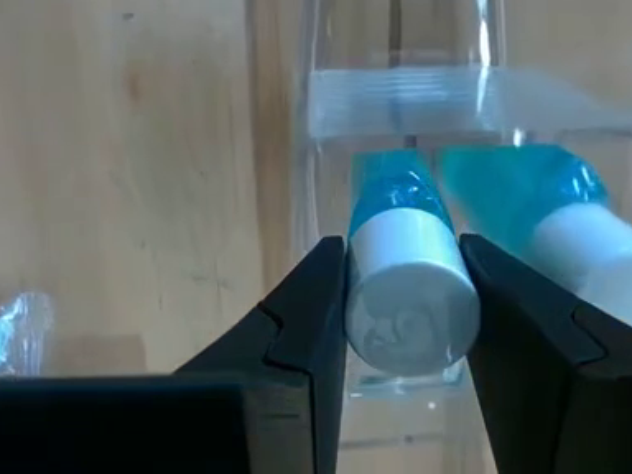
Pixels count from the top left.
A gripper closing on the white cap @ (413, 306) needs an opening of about 1.9cm.
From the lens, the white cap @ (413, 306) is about 8.1cm away.
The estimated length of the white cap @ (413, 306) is 2.8cm.
